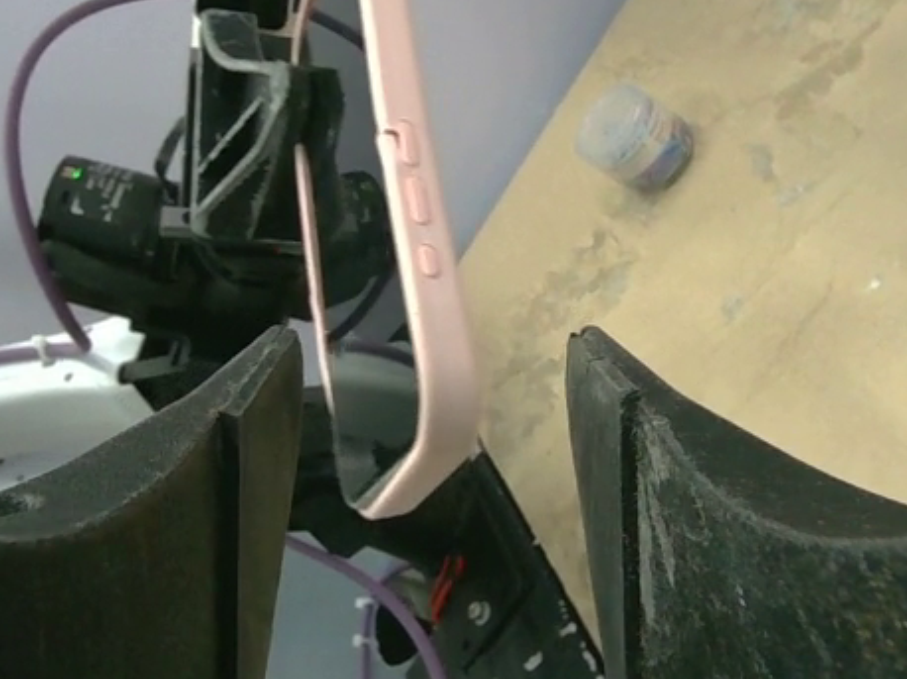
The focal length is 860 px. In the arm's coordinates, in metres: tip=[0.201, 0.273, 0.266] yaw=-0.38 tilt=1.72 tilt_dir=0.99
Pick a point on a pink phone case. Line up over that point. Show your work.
Pink phone case: at (442, 343)
Spot straight below the gripper: right of the image
Offset right in the image ≈ -0.004 m
Offset up in the image ≈ 0.006 m
Image right, in the arm's axes = (cos(yaw), sin(yaw)) = (cos(-0.38), sin(-0.38)) = (0.929, -0.371)
Image up, in the arm's axes = (-sin(yaw), cos(yaw)) = (0.371, 0.929)
Move = offset right × image right + offset up × image up = -0.004 × (0.929, -0.371) + 0.006 × (0.371, 0.929) = (-0.001, 0.007) m
Goal = tip + move = (0.201, 0.273) + (-0.001, 0.007) = (0.200, 0.280) m
Distance to move = √((-0.001)² + 0.007²) = 0.007 m
Lined up to begin with (within 0.02 m)? 0.007 < 0.02, so yes
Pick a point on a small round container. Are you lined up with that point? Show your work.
Small round container: at (634, 143)
Spot straight below the gripper: right of the image
Offset right in the image ≈ -0.066 m
Offset up in the image ≈ 0.369 m
Image right, in the arm's axes = (cos(yaw), sin(yaw)) = (cos(-0.38), sin(-0.38)) = (0.929, -0.371)
Image up, in the arm's axes = (-sin(yaw), cos(yaw)) = (0.371, 0.929)
Move = offset right × image right + offset up × image up = -0.066 × (0.929, -0.371) + 0.369 × (0.371, 0.929) = (0.076, 0.367) m
Goal = tip + move = (0.201, 0.273) + (0.076, 0.367) = (0.277, 0.640) m
Distance to move = √(0.076² + 0.367²) = 0.375 m
Lined up (within 0.02 m)? 0.375 ≥ 0.02, so no
